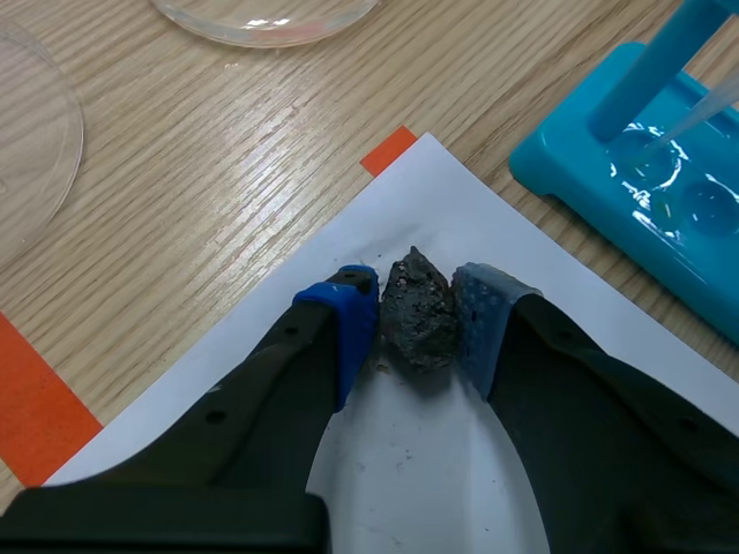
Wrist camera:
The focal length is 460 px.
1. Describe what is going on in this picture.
A black gripper with blue fingertips is holding a small dark grey lump over a white sheet on a table. Clear round dishes sit at the upper left, and a bright blue plastic stand is at the upper right. There are orange patches on the table at the edges of the sheet.
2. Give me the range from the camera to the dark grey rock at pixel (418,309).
Approx. 121 millimetres.
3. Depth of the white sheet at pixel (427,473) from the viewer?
Approx. 107 millimetres.
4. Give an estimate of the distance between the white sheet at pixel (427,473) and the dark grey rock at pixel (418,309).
Approx. 41 millimetres.
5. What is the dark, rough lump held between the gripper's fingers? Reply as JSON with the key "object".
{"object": "rock"}
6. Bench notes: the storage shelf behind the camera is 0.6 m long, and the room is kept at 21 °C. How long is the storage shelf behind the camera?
The storage shelf is 0.6 m long.
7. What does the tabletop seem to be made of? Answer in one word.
Wood
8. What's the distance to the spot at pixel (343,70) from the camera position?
Approx. 142 millimetres.
